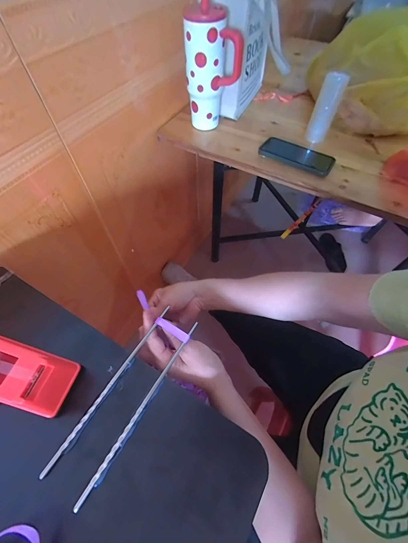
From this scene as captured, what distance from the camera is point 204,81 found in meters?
0.547

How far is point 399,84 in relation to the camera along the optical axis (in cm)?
56.9

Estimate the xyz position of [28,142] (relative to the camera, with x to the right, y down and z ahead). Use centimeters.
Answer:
(-28.8, -21.2, 40.5)

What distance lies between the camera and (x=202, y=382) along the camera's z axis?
330mm

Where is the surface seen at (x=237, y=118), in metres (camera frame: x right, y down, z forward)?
(0.091, -0.412, 0.661)

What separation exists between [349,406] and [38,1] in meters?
0.670

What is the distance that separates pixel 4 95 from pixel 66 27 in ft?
0.487

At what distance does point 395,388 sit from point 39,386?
14.45 inches

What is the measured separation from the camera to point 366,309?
1.065 feet

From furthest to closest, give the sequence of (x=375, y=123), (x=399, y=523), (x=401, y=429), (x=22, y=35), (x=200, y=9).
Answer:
(x=375, y=123) > (x=200, y=9) > (x=22, y=35) > (x=401, y=429) > (x=399, y=523)

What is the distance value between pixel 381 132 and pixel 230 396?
2.334 ft

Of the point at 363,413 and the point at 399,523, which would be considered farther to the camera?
the point at 363,413

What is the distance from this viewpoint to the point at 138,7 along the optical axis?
49.8 cm

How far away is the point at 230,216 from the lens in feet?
4.852

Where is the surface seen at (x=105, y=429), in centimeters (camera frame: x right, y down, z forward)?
(-11.0, 17.7, 27.7)

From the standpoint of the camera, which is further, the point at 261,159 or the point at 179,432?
the point at 261,159

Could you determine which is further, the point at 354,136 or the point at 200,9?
the point at 354,136

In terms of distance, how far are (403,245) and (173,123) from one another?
1254mm

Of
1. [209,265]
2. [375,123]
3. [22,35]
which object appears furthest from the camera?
[209,265]

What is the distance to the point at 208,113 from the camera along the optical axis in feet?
1.996

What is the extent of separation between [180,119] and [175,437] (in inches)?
28.47

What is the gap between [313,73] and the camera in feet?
2.301

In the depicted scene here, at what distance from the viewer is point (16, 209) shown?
42.9 cm
